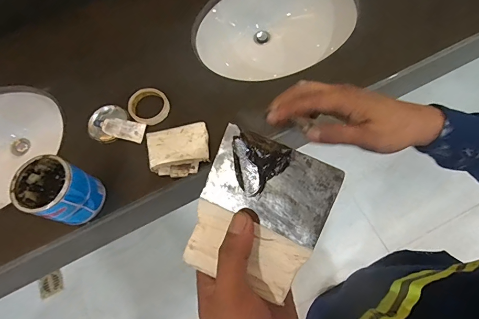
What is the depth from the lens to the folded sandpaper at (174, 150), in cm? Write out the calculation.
Edge pixels: (147, 149), (208, 149)
Real size parallel to the image plane: about 13.4 cm
Size in pixels = 208 - 147 = 61 px
Focal length: about 340 px
Distance = focal length * real size / size in pixels = 340 * 13.4 / 61 = 74.7 cm
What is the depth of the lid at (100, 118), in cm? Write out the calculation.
Edge pixels: (116, 105), (95, 140)
Real size parallel to the image plane: about 9.5 cm
Size in pixels = sqrt((116 - 95)^2 + (140 - 105)^2) = 41 px
Distance = focal length * real size / size in pixels = 340 * 9.5 / 41 = 78.8 cm
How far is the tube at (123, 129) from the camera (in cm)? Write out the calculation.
Edge pixels: (100, 124), (144, 134)
Real size parallel to the image plane: about 10.5 cm
Size in pixels = sqrt((144 - 100)^2 + (134 - 124)^2) = 45 px
Distance = focal length * real size / size in pixels = 340 * 10.5 / 45 = 79.3 cm
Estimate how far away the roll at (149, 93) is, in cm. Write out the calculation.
Edge pixels: (127, 107), (170, 107)
Real size parallel to the image plane: about 10.0 cm
Size in pixels = 170 - 127 = 43 px
Distance = focal length * real size / size in pixels = 340 * 10.0 / 43 = 79.1 cm
